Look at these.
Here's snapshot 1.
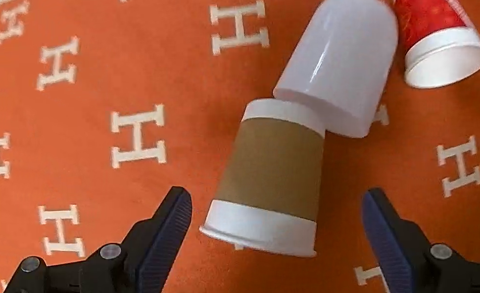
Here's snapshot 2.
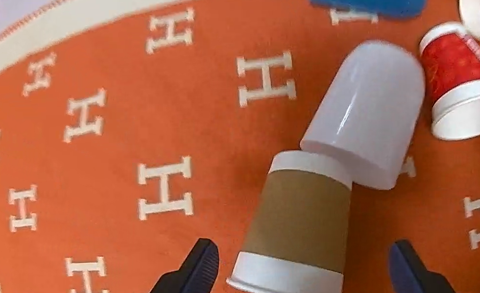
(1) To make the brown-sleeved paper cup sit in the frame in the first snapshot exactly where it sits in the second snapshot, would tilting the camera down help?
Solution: No.
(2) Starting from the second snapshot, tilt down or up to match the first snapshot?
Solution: Down.
